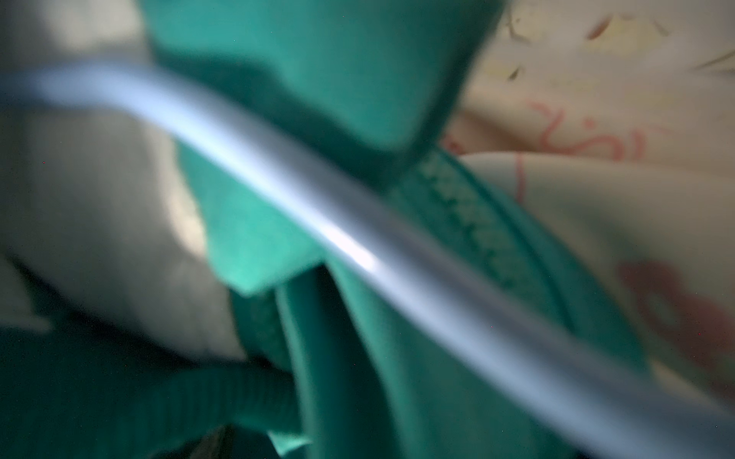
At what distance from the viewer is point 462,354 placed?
5.7cm

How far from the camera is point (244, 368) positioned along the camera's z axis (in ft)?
0.251

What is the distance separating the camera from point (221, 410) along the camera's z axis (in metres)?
0.072

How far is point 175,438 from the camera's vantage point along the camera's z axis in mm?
61

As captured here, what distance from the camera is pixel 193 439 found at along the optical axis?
0.067 metres

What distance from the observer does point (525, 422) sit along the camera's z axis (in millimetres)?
63

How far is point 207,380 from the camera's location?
0.234 feet

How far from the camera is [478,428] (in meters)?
0.065

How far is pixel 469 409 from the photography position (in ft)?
0.210
